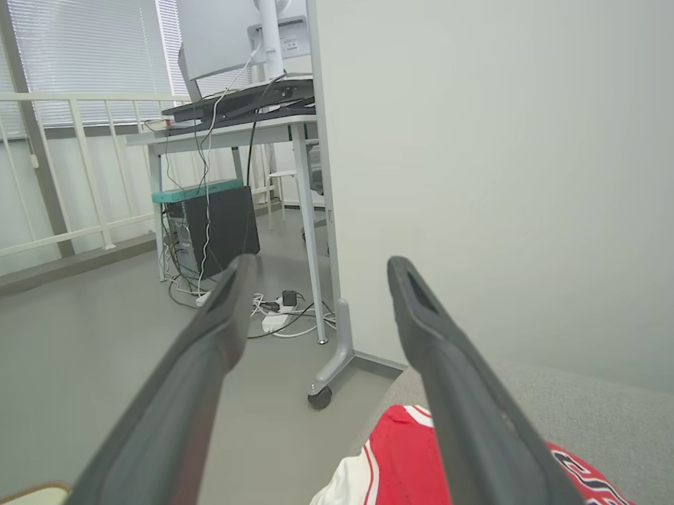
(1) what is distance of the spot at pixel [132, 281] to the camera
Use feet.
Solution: 6.9 feet
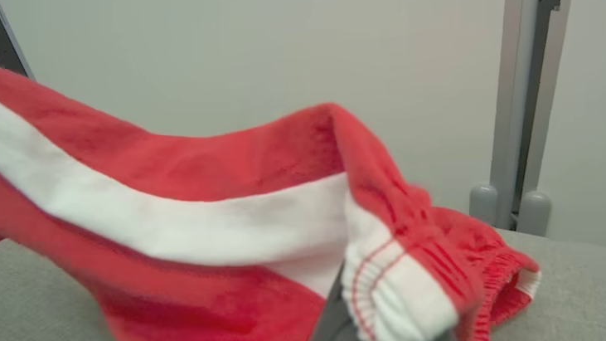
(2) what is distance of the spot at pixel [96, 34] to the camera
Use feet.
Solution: 2.7 feet
